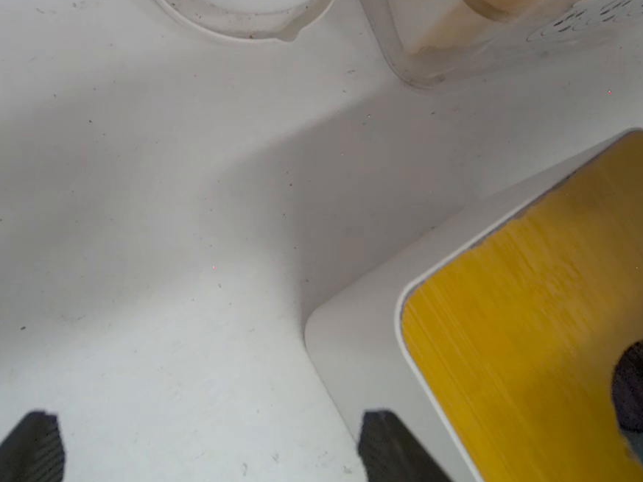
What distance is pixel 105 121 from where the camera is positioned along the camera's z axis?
22.4 cm

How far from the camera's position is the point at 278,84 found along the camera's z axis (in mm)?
260

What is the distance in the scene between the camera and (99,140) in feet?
0.73

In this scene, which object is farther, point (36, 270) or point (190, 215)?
point (190, 215)

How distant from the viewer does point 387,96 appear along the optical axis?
28.2 cm

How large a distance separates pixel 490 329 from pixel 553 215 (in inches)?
1.61

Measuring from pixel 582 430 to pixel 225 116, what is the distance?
0.18 m

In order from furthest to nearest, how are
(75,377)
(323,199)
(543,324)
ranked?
(323,199) > (75,377) > (543,324)

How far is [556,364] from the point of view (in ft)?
0.55

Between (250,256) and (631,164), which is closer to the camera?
(631,164)

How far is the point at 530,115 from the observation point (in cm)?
31.3

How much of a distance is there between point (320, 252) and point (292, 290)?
0.074ft

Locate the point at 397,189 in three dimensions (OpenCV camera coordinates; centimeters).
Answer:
(3.6, -2.7, 27.3)

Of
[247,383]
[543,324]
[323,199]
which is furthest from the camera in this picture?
[323,199]

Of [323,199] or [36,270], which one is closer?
[36,270]

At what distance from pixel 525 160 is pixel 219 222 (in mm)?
177

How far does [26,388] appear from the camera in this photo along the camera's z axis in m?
0.20

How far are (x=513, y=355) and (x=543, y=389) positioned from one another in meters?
0.01

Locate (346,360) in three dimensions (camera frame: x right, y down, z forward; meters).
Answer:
(0.006, 0.039, 0.197)

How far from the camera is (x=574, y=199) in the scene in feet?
0.58

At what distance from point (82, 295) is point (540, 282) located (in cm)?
17.3

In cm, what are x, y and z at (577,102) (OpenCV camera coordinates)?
(14.7, -8.0, 32.6)

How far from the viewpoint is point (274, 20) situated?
0.24 metres
